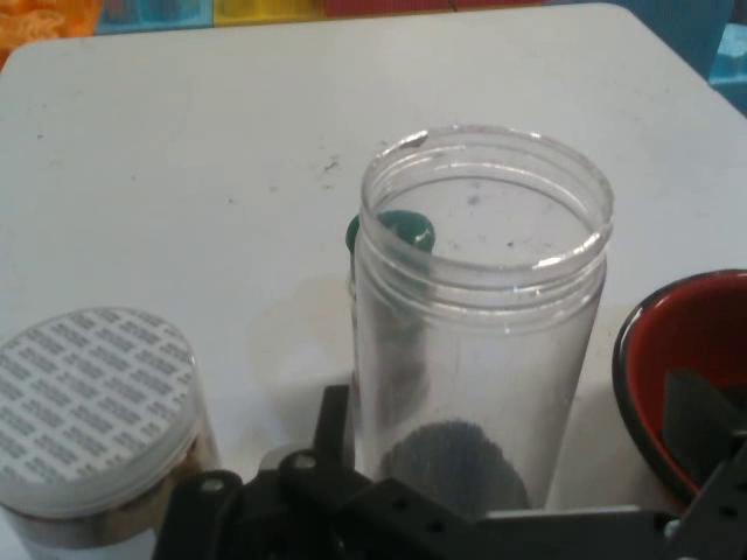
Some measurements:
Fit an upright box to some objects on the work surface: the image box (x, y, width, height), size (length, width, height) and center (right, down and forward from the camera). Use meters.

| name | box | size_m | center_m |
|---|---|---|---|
| clear plastic jar | [355, 126, 258, 393] | [0.063, 0.059, 0.175] | [0.027, 0.044, 0.229] |

